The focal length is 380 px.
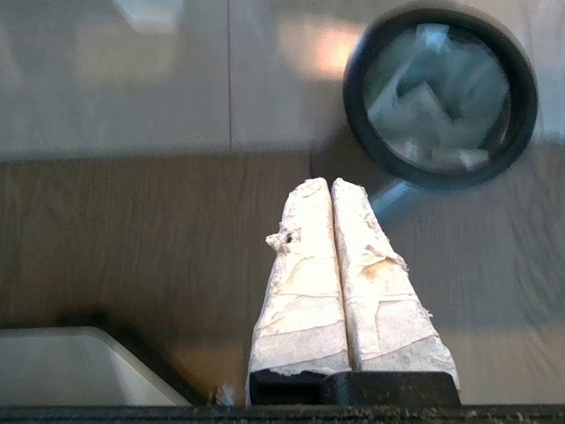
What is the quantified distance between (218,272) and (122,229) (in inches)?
7.81

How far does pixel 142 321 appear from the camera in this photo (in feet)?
2.31

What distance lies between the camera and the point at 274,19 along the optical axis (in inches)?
30.70

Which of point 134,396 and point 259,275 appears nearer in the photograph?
point 134,396

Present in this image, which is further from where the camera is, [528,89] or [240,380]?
[240,380]

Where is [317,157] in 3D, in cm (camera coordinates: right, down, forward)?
(6.8, -10.5, 73.7)

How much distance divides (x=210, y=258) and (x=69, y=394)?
315 millimetres

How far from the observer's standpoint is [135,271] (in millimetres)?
714

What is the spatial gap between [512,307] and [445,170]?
1.489 ft

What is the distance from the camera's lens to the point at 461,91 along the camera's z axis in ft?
1.56

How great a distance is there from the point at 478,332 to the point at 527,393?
143 millimetres

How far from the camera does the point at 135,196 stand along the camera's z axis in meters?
0.73

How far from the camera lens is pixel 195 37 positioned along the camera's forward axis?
77.6 centimetres

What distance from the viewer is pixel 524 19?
776 mm

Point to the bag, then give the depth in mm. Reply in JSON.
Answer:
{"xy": [436, 105], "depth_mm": 514}

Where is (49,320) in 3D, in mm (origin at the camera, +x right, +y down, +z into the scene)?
(-426, 199, 706)

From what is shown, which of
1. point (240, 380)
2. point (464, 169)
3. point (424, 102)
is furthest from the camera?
point (240, 380)

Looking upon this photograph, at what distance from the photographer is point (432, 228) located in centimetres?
71.7
